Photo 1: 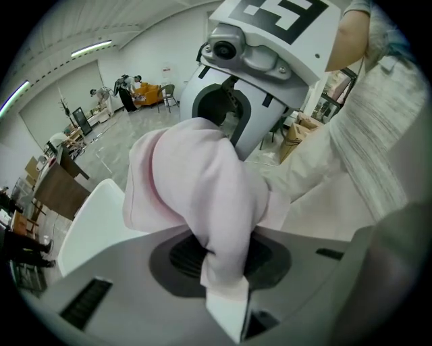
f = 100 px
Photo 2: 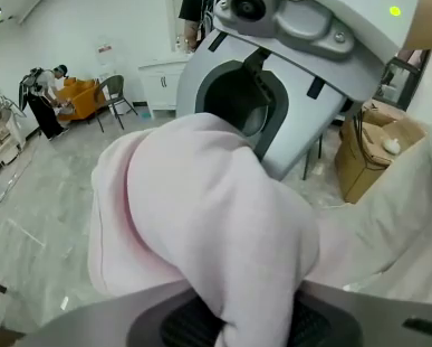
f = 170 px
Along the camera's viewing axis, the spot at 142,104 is 297 centimetres out.
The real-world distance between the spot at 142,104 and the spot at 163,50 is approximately 107 centimetres.
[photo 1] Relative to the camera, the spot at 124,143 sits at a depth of 160 centimetres.
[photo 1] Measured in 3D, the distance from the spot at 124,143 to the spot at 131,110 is 230 centimetres.
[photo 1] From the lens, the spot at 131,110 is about 271 centimetres away.
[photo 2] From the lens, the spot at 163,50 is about 224 centimetres away.
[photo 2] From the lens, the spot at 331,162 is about 152 centimetres away.
